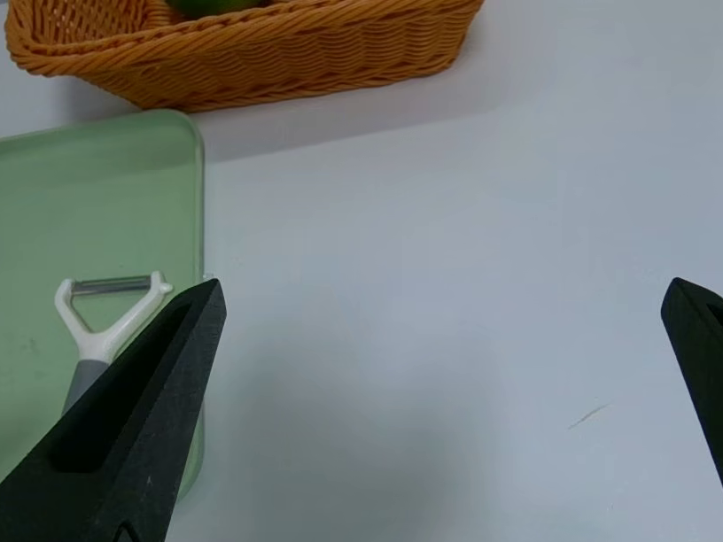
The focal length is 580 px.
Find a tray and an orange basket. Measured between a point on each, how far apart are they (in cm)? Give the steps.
Tray: pixel (73, 202), depth ≈ 37.6 cm
Orange basket: pixel (286, 50), depth ≈ 33.5 cm
Difference across the image ≈ 16.8 cm
Depth difference = 37.6 - 33.5 = 4.1 cm
Straight-line distance = √(difference across the image² + depth difference²) = √(16.8² + 4.1²) = 17.3 cm
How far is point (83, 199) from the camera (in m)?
0.377
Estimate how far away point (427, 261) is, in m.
0.334
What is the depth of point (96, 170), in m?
0.385
